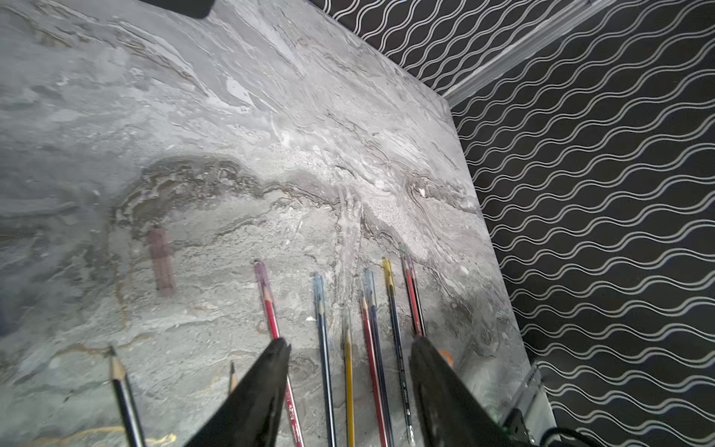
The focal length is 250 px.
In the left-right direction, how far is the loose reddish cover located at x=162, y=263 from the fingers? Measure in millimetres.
140 millimetres to the left or so.
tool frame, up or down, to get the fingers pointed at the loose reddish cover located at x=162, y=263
It's down.
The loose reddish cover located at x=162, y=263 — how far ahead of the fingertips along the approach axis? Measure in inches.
Something like 3.4 inches.
